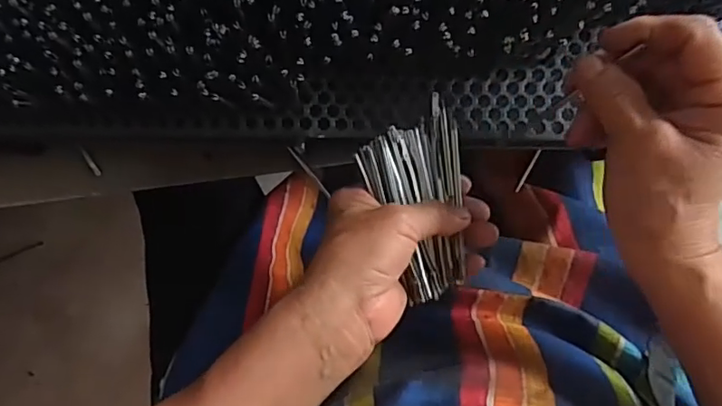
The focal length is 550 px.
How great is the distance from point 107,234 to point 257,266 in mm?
633

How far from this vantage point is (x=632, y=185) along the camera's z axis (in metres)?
0.274

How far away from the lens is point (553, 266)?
426 mm

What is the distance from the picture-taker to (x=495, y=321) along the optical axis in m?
0.397

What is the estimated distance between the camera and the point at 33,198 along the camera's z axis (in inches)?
17.45

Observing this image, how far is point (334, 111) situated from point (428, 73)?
0.069 metres

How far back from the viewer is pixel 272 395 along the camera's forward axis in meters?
0.290

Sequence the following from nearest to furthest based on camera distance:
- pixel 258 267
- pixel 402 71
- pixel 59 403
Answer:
1. pixel 402 71
2. pixel 258 267
3. pixel 59 403

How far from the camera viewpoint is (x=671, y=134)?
26.3 centimetres

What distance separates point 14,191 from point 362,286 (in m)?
0.328

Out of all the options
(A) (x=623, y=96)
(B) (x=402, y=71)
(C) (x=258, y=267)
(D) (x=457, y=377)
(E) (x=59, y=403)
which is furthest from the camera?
(E) (x=59, y=403)

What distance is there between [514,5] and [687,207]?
0.143 metres

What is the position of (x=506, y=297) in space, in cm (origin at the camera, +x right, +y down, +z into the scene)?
(10.4, 6.8, 40.0)

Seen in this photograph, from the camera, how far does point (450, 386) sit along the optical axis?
0.311 metres

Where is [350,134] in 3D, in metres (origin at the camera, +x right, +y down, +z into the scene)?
(-0.008, -0.046, 0.368)

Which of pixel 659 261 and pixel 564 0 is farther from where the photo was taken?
pixel 564 0

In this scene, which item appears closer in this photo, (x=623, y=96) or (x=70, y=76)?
(x=623, y=96)

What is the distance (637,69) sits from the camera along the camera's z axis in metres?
0.299

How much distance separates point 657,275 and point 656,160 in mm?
63

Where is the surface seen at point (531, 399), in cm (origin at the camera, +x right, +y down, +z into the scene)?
(9.4, 10.9, 31.2)

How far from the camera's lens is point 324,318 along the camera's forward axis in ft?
0.969

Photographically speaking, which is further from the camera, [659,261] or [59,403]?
[59,403]

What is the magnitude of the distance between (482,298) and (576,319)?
0.215ft
